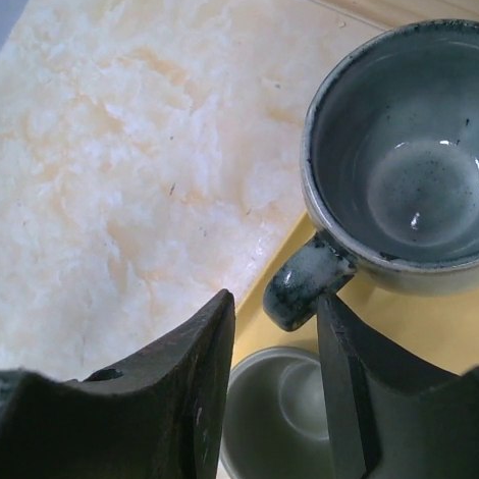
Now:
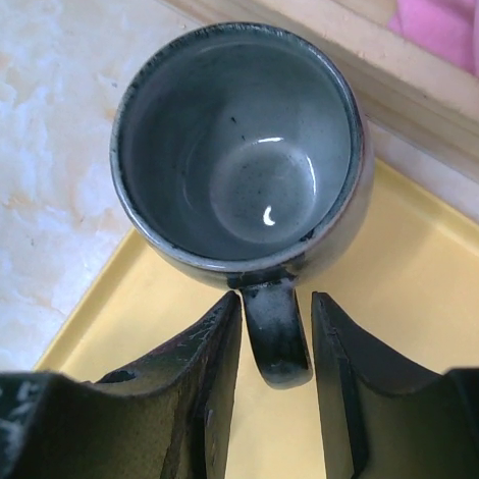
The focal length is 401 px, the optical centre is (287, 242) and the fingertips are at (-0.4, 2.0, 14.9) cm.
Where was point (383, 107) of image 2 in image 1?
out of view
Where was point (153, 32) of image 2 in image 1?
[311, 34]
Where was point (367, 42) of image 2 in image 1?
out of view
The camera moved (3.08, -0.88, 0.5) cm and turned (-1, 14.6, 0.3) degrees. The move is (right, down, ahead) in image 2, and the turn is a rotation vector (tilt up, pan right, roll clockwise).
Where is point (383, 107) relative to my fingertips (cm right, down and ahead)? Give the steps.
Same point in image 1: out of view, so can't triangulate
Estimated depth ≈ 18.6 cm
Right of the camera = (x - centre x) * depth / focal length = (383 - 287) * 18.6 / 401 = 4.5 cm
Down from the camera = (y - centre y) * depth / focal length = (107 - 242) * 18.6 / 401 = -6.3 cm
From the fingertips = (right, down, depth) - fingertips = (4.5, -6.3, 18.6) - (-0.4, 2.0, 14.9) = (4.9, -8.3, 3.7) cm
If I closed now, would that point be between the fingertips? no
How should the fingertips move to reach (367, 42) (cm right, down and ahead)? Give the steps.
Same point in image 1: out of view, so can't triangulate
Estimated depth ≈ 15.8 cm
Right of the camera = (x - centre x) * depth / focal length = (367 - 287) * 15.8 / 401 = 3.2 cm
Down from the camera = (y - centre y) * depth / focal length = (42 - 242) * 15.8 / 401 = -7.9 cm
From the fingertips = (right, down, depth) - fingertips = (3.2, -7.9, 15.8) - (-0.4, 2.0, 14.9) = (3.6, -9.9, 0.9) cm
If I closed now, would that point be between the fingertips? no
